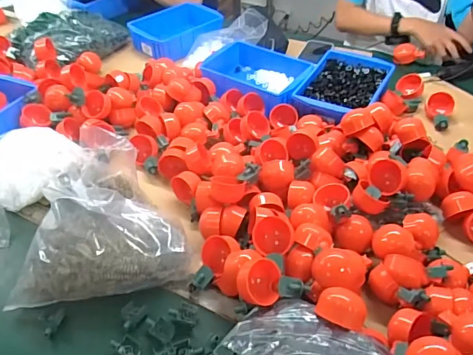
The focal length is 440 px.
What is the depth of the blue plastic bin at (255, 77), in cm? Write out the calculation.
Endpoints: (203, 61), (294, 90)
Real size ≈ 24.3 cm
Size in pixels = √((294 − 203)² + (90 − 61)²) = 96 px
Depth = focal length × real size / size in pixels = 440 × 24.3 / 96 = 111.4 cm
